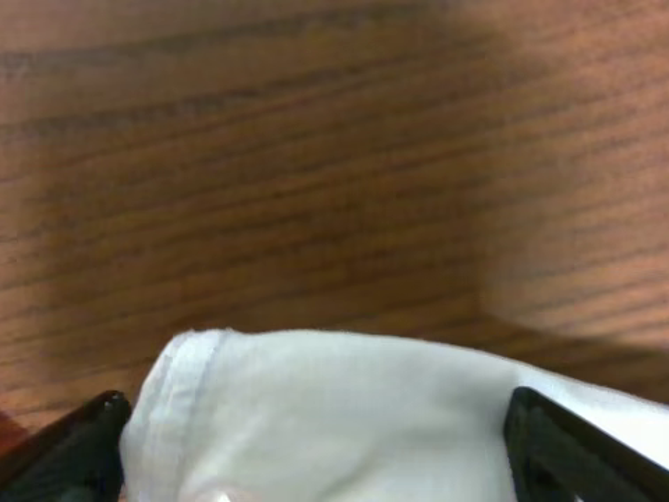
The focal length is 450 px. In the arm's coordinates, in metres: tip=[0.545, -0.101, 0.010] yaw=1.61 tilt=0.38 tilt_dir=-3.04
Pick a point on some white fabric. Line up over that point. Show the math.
White fabric: pixel (286, 416)
Going straight down, the gripper lands at: (306, 406)
Error right in the image: about -0.004 m
Error up in the image: about -0.002 m
Image right, in the arm's axes = (cos(yaw), sin(yaw)) = (cos(1.61), sin(1.61)) = (-0.039, 0.999)
Image up, in the arm's axes = (-sin(yaw), cos(yaw)) = (-0.999, -0.039)
Move = error right * image right + error up * image up = -0.004 * (-0.039, 0.999) + (-0.002) * (-0.999, -0.039) = (0.002, -0.004) m
New position = tip + move = (0.545, -0.101) + (0.002, -0.004) = (0.547, -0.105) m
Length of the move = sqrt(0.002^2 + (-0.004)^2) = 0.004 m
Lined up already (within 0.02 m)? 0.004 < 0.02, so yes
